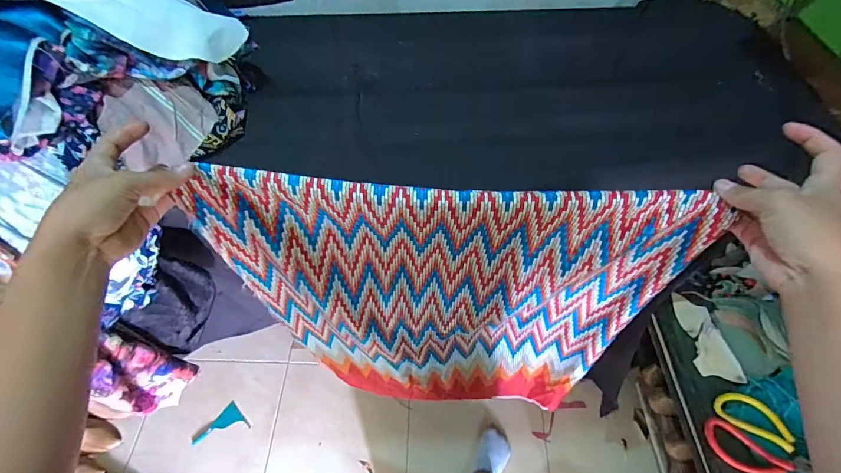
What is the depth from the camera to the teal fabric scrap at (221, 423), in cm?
119.2
